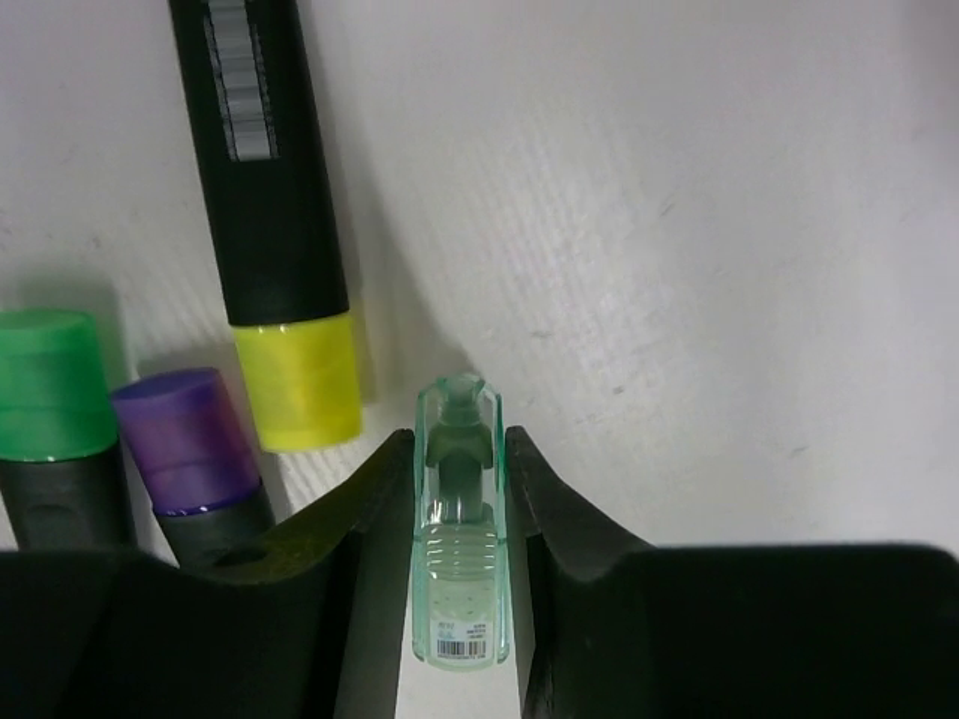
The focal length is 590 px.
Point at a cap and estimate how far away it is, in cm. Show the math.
Position in the image: (54, 405)
Edges: (58, 310), (58, 460)
Size in the image = 460 - 310 = 150 px
Physical size ≈ 3.4 cm
Depth = focal length · physical size / size in the image = 590 · 3.4 / 150 = 13.4 cm
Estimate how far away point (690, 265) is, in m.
0.152
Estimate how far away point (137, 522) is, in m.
0.155
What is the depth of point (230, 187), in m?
0.120
